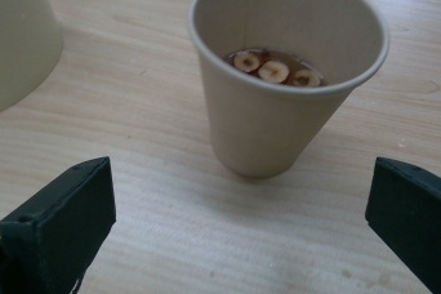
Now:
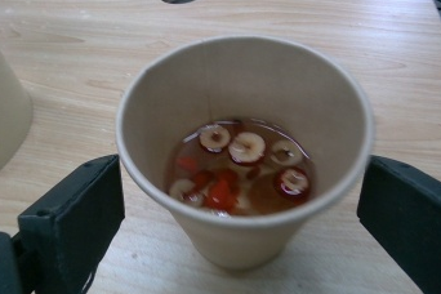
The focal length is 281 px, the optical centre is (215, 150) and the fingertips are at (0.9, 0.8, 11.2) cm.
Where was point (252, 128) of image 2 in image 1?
[278, 58]
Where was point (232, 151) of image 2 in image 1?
[261, 74]
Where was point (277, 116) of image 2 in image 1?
[303, 48]
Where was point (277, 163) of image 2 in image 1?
[298, 86]
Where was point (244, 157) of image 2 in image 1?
[271, 79]
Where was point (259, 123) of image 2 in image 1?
[286, 54]
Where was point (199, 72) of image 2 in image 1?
out of view
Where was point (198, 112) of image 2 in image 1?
[235, 37]
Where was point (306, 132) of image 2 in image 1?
[325, 61]
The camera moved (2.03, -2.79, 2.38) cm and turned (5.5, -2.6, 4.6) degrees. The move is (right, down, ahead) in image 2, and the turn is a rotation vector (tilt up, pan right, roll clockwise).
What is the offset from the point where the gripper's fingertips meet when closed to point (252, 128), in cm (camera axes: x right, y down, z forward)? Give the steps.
Same point in image 1: (278, 58)
Lens distortion: small
Without the rotation = (278, 58) rotated by (-5.5, 2.6, -4.6) degrees = (283, 81)
Disparity in y = 81 - 128 = -47 px
Pixels from centre = 81 - 150 = -69 px
Depth = (focal length * move down - pixels from centre * move ahead) / disparity = (281 * (-2.79) - (-69) * 2.38) / (-47) = (-783.99 - (-164.22)) / (-47) = -619.77 / (-47) = 13.2 cm
Right of the camera = (x - centre x) * depth / focal length = (252 - 215) * 13.2 / 281 = 1.7 cm
Down from the camera = (y - centre y) * depth / focal length = (128 - 150) * 13.2 / 281 = -1.0 cm
From the fingertips = (right, down, depth) - fingertips = (1.7, -1.0, 13.2) - (0.9, 0.8, 11.2) = (0.8, -1.8, 2.0) cm
If I closed now, would that point be between the fingertips? no
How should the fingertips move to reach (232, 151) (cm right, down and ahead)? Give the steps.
Same point in image 1: (261, 74)
Lens distortion: small
Without the rotation = (261, 74) rotated by (-5.5, 2.6, -4.6) degrees = (268, 98)
Disparity in y = 98 - 151 = -53 px
Pixels from centre = 98 - 150 = -52 px
Depth = (focal length * move down - pixels from centre * move ahead) / disparity = (281 * (-2.79) - (-52) * 2.38) / (-53) = (-783.99 - (-123.76)) / (-53) = -660.23 / (-53) = 12.5 cm
Right of the camera = (x - centre x) * depth / focal length = (232 - 215) * 12.5 / 281 = 0.8 cm
Down from the camera = (y - centre y) * depth / focal length = (151 - 150) * 12.5 / 281 = 0.0 cm
From the fingertips = (right, down, depth) - fingertips = (0.8, 0.0, 12.5) - (0.9, 0.8, 11.2) = (-0.1, -0.8, 1.3) cm
If I closed now, would that point be between the fingertips? maybe
